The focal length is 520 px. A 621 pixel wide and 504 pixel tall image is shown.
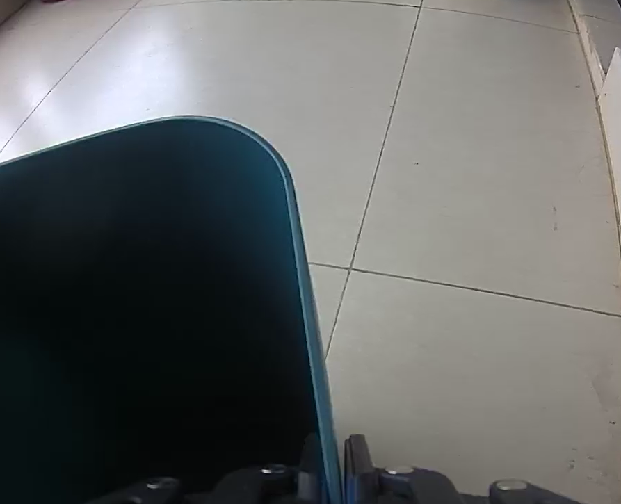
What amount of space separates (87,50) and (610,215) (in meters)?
0.89

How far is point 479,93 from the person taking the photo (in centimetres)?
64.7

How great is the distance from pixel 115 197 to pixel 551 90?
0.64 metres

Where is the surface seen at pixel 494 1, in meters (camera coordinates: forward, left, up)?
(0.817, -0.317, 0.467)

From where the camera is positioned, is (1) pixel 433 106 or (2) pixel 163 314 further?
(1) pixel 433 106

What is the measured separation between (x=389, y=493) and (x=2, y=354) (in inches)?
9.32

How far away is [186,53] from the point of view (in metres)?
0.77

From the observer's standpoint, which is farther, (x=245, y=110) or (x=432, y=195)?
(x=245, y=110)

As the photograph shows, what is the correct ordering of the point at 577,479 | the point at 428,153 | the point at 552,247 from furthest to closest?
1. the point at 428,153
2. the point at 552,247
3. the point at 577,479

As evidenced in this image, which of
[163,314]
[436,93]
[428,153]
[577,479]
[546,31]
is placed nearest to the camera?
[163,314]

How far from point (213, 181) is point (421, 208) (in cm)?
37.0

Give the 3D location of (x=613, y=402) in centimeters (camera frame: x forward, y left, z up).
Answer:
(38.6, -26.9, -12.6)

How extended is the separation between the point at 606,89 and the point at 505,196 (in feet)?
0.82

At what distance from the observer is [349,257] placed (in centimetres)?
50.0

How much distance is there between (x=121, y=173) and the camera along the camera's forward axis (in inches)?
7.80

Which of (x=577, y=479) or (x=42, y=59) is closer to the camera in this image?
(x=577, y=479)

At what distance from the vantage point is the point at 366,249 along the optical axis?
504 mm

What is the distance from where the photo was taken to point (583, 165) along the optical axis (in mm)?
555

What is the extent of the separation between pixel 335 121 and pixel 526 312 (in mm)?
328

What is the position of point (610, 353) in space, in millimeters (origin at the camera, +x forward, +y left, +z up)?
(414, -278, -87)

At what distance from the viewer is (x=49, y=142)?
2.236ft

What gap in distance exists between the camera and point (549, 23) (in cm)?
76.6

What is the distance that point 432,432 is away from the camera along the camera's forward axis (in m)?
0.39
